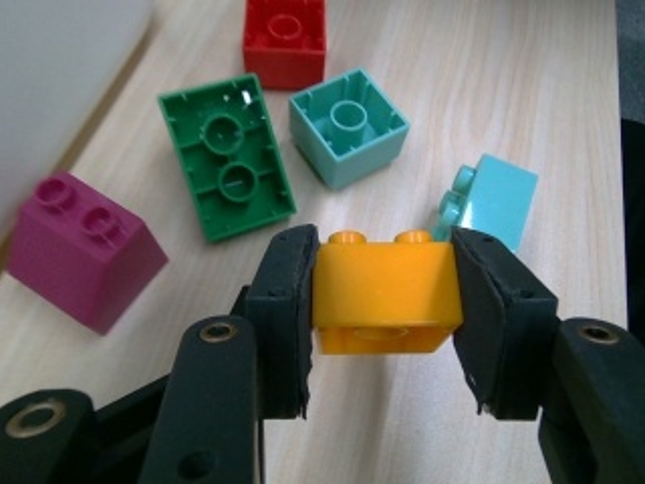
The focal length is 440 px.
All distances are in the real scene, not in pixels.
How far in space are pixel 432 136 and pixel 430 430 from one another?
0.375 feet

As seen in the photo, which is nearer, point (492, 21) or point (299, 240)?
point (299, 240)

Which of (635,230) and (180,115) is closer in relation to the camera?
(180,115)

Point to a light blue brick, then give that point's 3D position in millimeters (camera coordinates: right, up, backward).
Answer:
(494, 198), at (54, 13, -133)

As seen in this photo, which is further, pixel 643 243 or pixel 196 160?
pixel 643 243

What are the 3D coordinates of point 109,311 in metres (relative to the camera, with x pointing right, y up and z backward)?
(-0.064, -0.021, -0.135)

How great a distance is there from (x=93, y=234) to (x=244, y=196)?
4.8cm

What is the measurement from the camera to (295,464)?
0.13m

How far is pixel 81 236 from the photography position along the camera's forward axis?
0.404ft

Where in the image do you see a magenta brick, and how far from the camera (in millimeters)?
(85, 247), 122 millimeters

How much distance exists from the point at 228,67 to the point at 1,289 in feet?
0.39

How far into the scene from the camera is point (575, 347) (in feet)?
0.21

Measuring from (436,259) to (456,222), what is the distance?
4.1 cm

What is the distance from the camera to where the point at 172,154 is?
17.0cm

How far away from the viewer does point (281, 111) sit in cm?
18.1

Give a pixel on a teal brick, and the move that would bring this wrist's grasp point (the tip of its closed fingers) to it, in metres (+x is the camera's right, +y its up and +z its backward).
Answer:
(349, 124), offset (-0.005, 0.052, -0.051)

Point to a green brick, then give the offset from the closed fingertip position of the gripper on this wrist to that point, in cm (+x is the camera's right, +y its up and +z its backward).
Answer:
[228,156], offset (-4.7, 3.6, -3.6)

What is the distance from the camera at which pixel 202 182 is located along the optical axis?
0.496 ft

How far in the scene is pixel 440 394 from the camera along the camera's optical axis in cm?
13.8

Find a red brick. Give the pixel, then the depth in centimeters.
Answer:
(285, 39), 17.0 centimeters

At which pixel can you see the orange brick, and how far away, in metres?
(383, 291), 0.093 metres

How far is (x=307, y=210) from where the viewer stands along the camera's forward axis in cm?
16.4

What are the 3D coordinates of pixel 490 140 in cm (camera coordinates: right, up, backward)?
(7.2, 4.3, -18.3)
